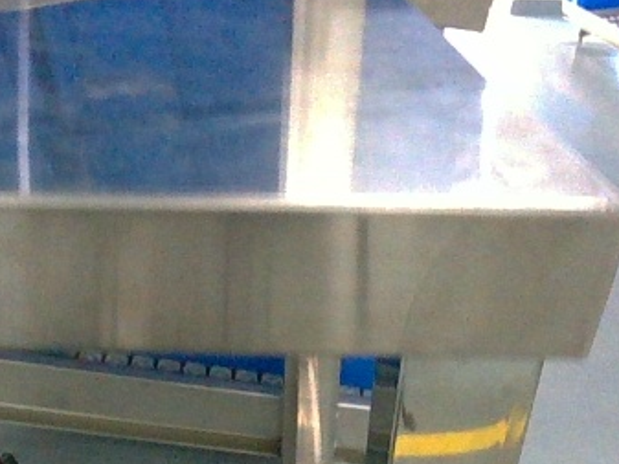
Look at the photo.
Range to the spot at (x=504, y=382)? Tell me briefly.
Measured from the camera, the spot at (x=504, y=382) is 20.7 centimeters away.
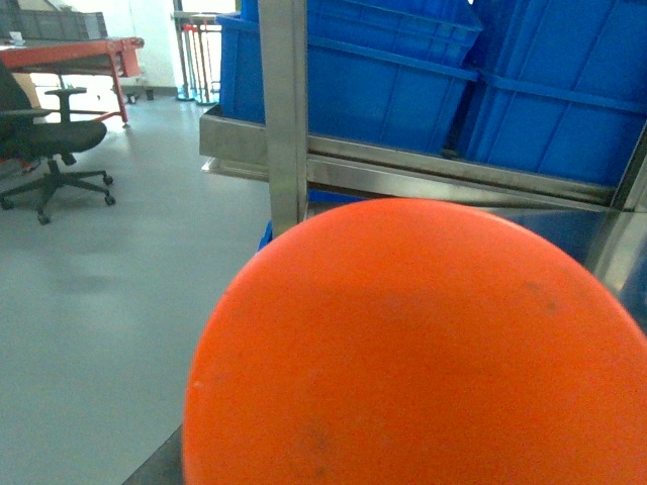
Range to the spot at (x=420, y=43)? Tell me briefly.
Measured from the camera, the spot at (x=420, y=43) is 72.0 centimeters away.
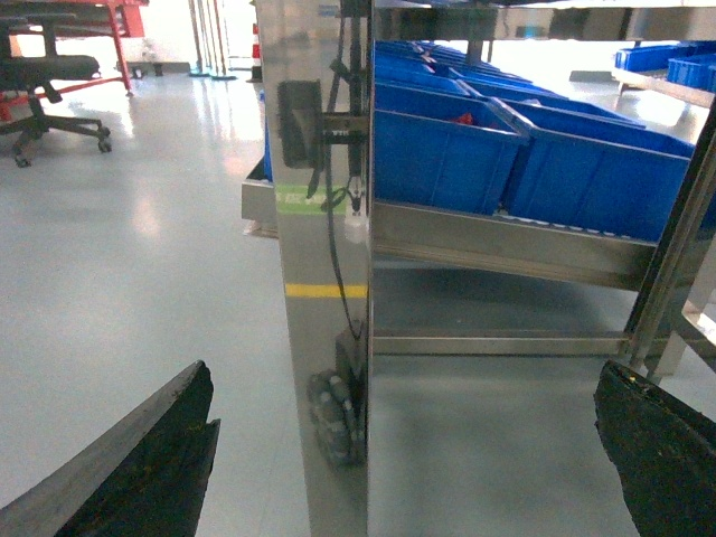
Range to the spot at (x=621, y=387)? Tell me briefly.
Measured from the camera, the spot at (x=621, y=387) is 9.1 centimeters away.
